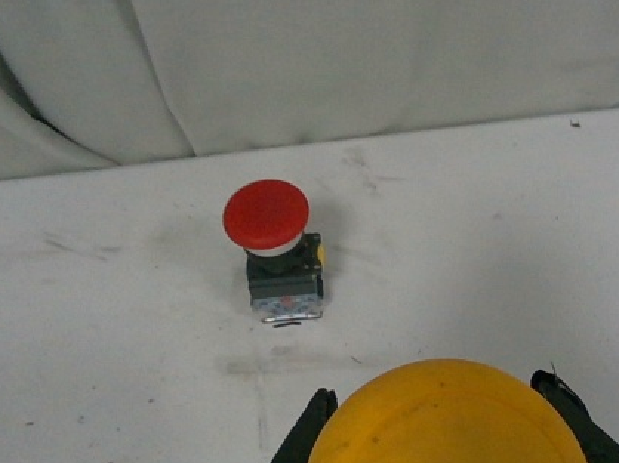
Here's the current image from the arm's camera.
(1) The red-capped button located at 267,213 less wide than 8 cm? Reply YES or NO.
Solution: YES
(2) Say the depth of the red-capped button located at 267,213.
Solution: 257 mm
